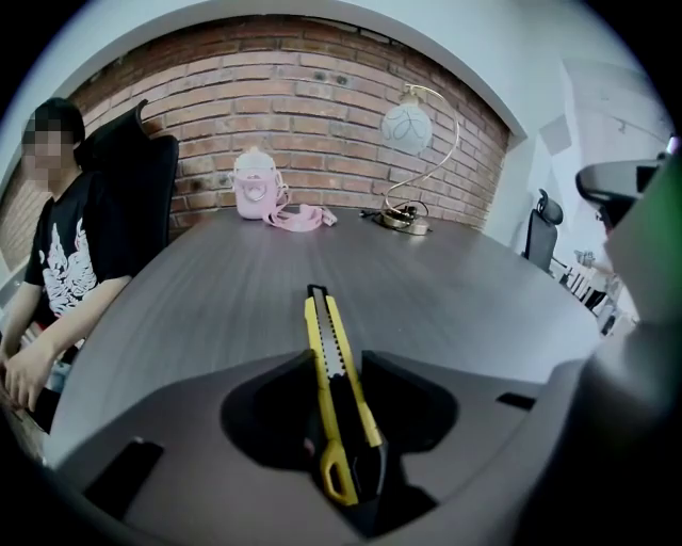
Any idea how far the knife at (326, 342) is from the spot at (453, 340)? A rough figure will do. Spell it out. Twelve centimetres
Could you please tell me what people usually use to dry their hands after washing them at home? A towel
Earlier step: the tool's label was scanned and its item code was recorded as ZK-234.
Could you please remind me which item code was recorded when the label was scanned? The recorded item code was ZK-234.
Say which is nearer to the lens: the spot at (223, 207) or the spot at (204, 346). The spot at (204, 346)
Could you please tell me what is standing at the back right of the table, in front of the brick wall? A lamp with a curved stand
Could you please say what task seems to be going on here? The gripper seems to be picking up or holding a yellow and black utility knife over the table.
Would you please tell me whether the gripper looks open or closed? Mostly closed, around an object
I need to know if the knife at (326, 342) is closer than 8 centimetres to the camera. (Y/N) N
